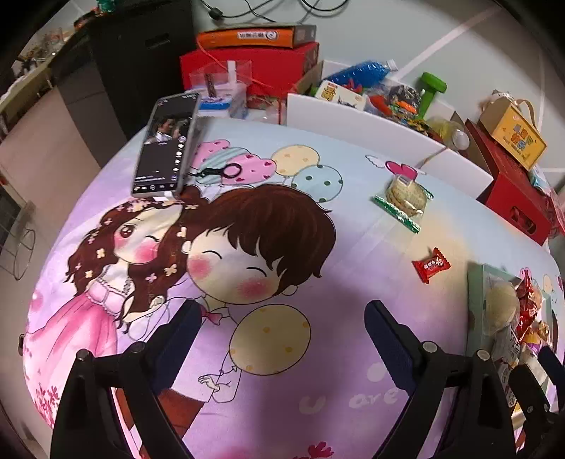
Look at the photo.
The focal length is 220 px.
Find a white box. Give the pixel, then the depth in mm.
(353, 113), 284mm

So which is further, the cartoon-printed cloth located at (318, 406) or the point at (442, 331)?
It's the point at (442, 331).

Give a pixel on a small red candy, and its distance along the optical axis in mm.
(432, 265), 190mm

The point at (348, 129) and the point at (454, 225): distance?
About 222mm apart.

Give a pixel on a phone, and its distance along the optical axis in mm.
(166, 145), 233mm

